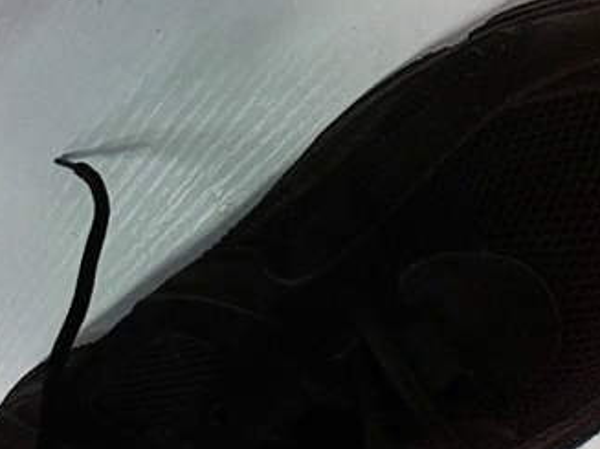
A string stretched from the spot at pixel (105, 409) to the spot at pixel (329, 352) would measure 5 centimetres.
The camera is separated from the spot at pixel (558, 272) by 10 centimetres.
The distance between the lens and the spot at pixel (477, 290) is 10 centimetres.
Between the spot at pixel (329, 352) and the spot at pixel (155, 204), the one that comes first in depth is the spot at pixel (329, 352).
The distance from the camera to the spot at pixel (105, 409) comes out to 12 centimetres.
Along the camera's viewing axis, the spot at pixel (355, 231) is 11 centimetres out.
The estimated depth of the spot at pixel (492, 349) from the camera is 10 centimetres.
